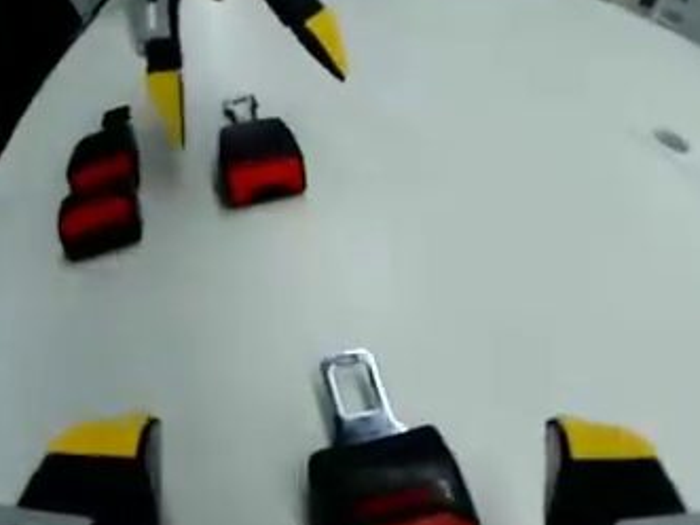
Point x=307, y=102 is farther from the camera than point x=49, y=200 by 9.2 cm.
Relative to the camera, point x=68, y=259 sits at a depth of 23.3 cm.
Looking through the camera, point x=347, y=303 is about 21.4 cm away.
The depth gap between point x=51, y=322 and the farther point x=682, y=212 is 6.6 cm.
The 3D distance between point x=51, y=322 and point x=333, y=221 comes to 17.0 cm.
